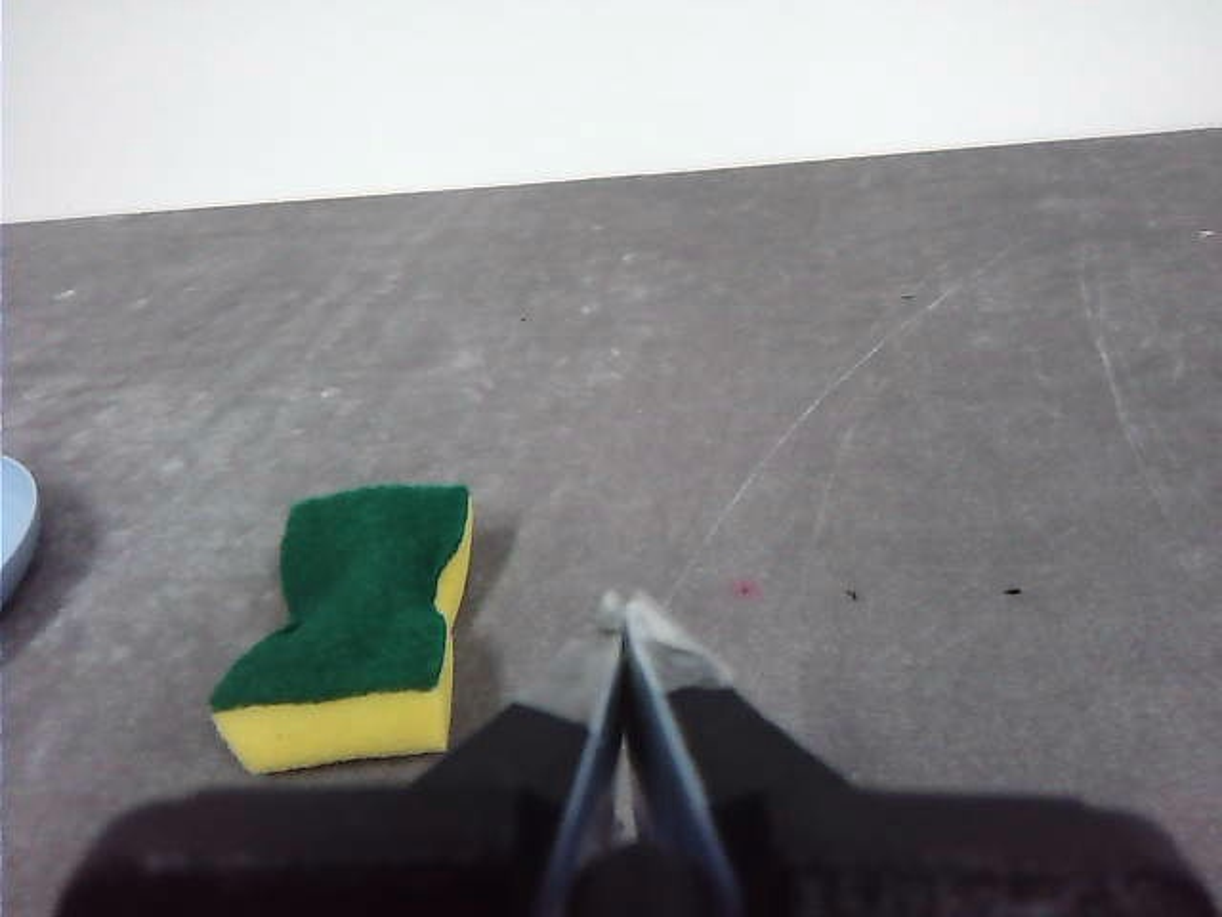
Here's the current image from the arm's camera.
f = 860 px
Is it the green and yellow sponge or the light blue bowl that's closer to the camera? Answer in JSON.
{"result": "green and yellow sponge"}
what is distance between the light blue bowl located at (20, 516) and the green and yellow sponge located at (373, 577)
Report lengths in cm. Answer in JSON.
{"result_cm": 19.2}
